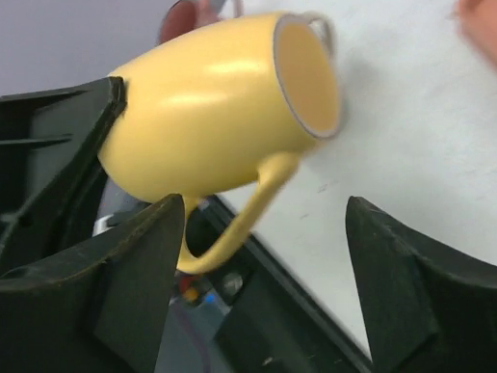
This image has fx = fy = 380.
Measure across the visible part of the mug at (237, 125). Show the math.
True span ≈ 8.4 cm
Endpoints: (174, 39), (282, 186)
Span in pixels = √((282 - 174)² + (186 - 39)²) = 182 px
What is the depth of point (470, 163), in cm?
36.1
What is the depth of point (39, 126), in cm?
19.9
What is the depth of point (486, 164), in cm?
35.1
